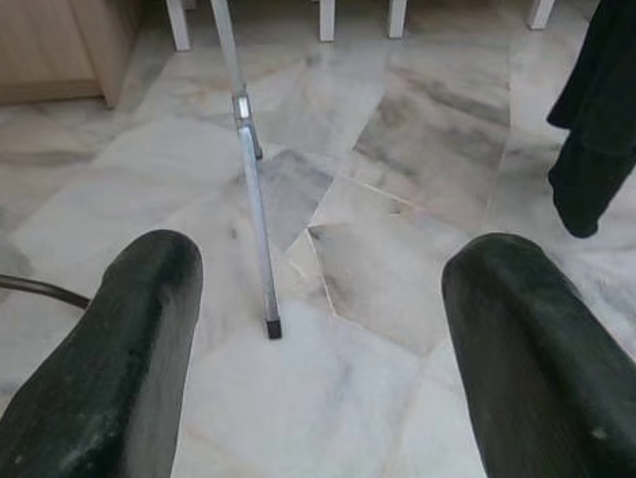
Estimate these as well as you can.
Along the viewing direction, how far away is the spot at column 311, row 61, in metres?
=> 1.421 metres
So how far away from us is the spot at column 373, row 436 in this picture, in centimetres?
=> 78.3 centimetres
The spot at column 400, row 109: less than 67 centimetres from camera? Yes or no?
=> no
